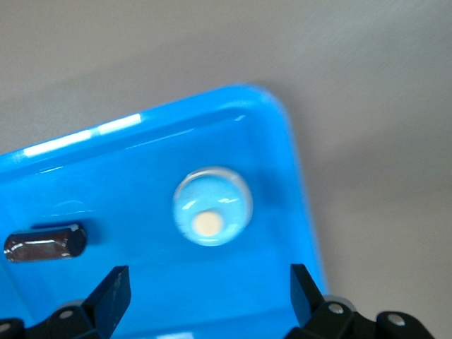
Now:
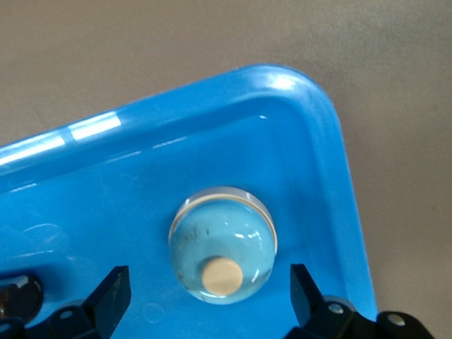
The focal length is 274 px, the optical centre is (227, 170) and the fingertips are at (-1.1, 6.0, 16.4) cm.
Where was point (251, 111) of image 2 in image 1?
[232, 115]
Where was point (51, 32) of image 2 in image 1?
[99, 55]
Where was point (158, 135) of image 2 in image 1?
[167, 129]
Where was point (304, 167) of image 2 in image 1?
[268, 153]
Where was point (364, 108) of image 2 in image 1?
[311, 112]
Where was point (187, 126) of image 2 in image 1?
[187, 124]
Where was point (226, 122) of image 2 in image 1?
[216, 121]
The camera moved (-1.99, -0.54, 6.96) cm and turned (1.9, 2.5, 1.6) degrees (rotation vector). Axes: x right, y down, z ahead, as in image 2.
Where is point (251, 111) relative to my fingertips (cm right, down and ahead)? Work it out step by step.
In image 1: (232, 115)
Lens distortion: small
With the camera's turn undone = (232, 115) rotated by (-1.9, -2.5, -1.6) degrees = (219, 124)
Shift in x = 219 - 251 = -32 px
Pixels from centre = 219 - 227 = -8 px
Depth = (focal length × move right - pixels from centre × move ahead) / shift = (274 × (-1.99) - (-8) × 6.96) / (-32) = (-545.26 - (-55.68)) / (-32) = -489.58 / (-32) = 15.3 cm
Right of the camera = (x - centre x) × depth / focal length = (251 - 227) × 15.3 / 274 = 1.3 cm
Down from the camera = (y - centre y) × depth / focal length = (111 - 170) × 15.3 / 274 = -3.3 cm
From the fingertips = (right, down, depth) - fingertips = (1.3, -3.3, 15.3) - (-1.1, 6.0, 16.4) = (2.4, -9.3, -1.1) cm
Would closing now pinch that exact spot? no
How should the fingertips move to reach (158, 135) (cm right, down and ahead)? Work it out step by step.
In image 1: (167, 129)
Lens distortion: small
With the camera's turn undone = (167, 129) rotated by (-1.9, -2.5, -1.6) degrees = (154, 140)
Shift in y = 140 - 135 = 5 px, too small to triangulate
Depth ≈ 14.9 cm
Right of the camera = (x - centre x) × depth / focal length = (158 - 227) × 14.9 / 274 = -3.8 cm
Down from the camera = (y - centre y) × depth / focal length = (135 - 170) × 14.9 / 274 = -1.9 cm
From the fingertips = (right, down, depth) - fingertips = (-3.8, -1.9, 14.9) - (-1.1, 6.0, 16.4) = (-2.7, -7.9, -1.5) cm
Would closing now pinch that exact spot? no
